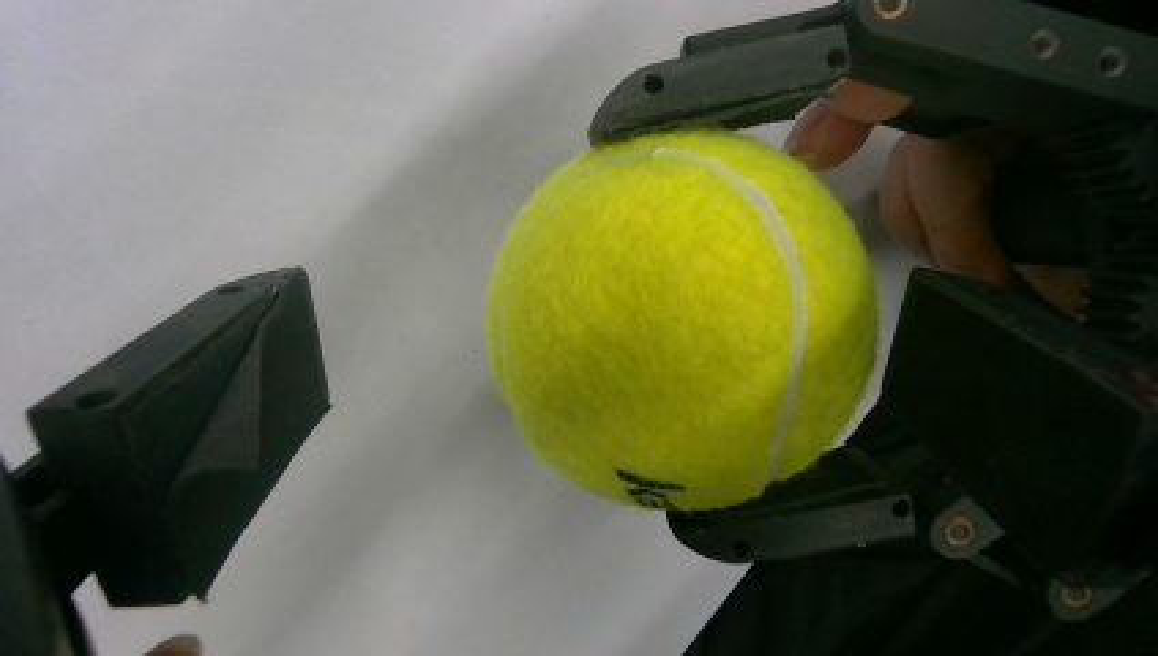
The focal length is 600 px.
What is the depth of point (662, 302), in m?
0.092
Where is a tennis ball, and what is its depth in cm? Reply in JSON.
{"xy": [681, 296], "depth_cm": 9.1}
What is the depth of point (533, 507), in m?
0.179
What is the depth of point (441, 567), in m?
0.172
